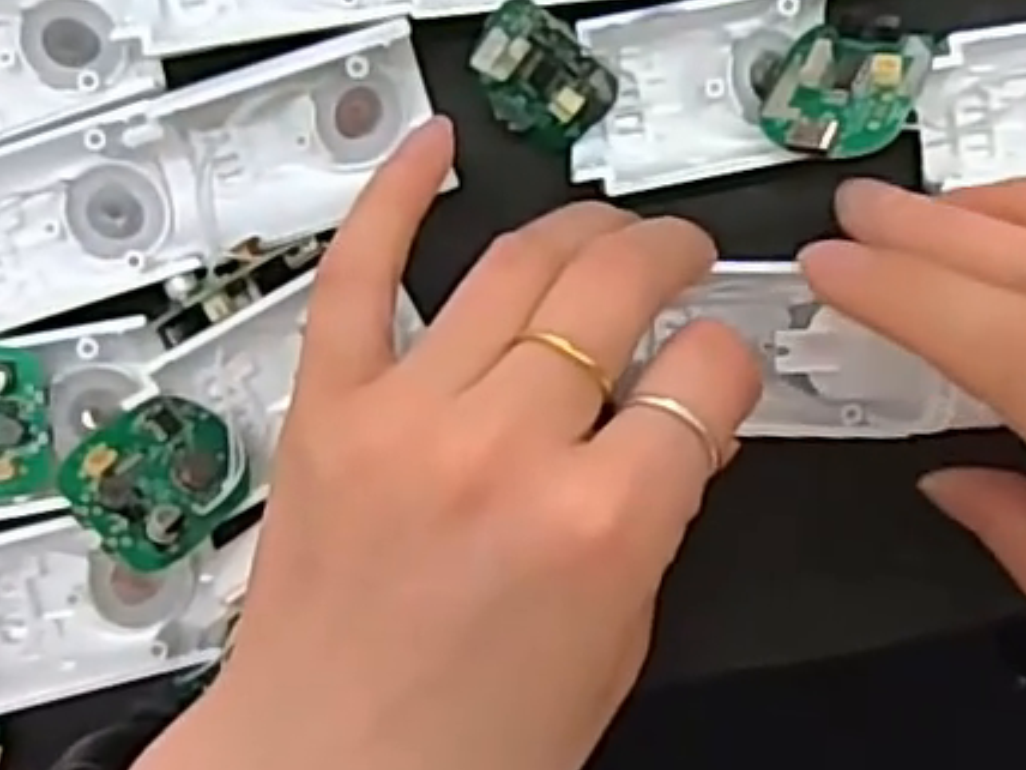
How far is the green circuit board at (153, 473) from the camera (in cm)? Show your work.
Edges: (88, 531), (226, 421)
True size ≈ 3.4 cm
Size in the image = √((226 − 88)² + (531 − 421)²) = 176 px
Focal length ≈ 1390 px
Distance = focal length × true size / size in the image = 1390 × 3.4 / 176 = 26.9 cm
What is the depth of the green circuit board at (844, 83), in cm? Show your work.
Edges: (754, 85), (924, 85)
True size ≈ 3.3 cm
Size in the image = 924 − 754 = 170 px
Distance = focal length × true size / size in the image = 1390 × 3.3 / 170 = 27.0 cm
